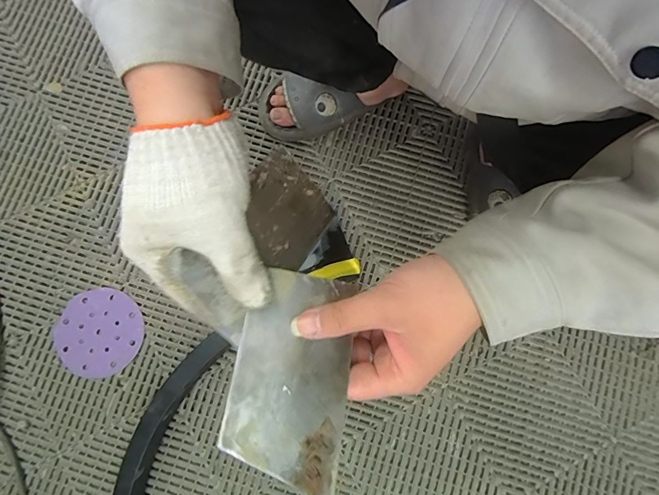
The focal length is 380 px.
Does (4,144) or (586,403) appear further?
(4,144)

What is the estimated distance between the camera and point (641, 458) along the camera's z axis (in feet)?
1.869

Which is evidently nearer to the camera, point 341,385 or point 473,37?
point 473,37

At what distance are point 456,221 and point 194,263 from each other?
519mm

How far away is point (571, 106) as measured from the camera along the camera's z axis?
9.13 inches

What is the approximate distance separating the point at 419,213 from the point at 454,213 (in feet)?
0.191

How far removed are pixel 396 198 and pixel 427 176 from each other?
67mm

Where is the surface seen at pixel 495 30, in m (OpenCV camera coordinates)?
(0.083, -0.108, 0.189)

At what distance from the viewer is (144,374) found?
616 millimetres

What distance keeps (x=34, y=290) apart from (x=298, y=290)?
60.0cm

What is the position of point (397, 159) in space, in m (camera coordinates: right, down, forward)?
(0.122, -0.156, 0.676)

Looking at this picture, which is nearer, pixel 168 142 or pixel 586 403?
pixel 168 142

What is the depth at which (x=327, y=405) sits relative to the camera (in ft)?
0.806

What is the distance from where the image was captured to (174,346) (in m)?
0.631

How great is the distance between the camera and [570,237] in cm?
22.6

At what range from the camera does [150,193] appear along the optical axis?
0.209 m

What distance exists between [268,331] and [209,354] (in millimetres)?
382

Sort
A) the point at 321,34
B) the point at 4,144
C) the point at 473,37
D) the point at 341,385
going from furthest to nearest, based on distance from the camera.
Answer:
the point at 4,144 → the point at 321,34 → the point at 341,385 → the point at 473,37

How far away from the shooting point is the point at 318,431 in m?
0.239

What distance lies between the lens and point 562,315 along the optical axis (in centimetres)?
24.0

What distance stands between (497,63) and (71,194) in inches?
27.82

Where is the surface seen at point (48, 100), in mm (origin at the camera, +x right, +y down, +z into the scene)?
(-508, -265, 687)

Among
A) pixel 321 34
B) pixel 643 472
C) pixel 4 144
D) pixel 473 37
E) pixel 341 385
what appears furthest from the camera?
pixel 4 144
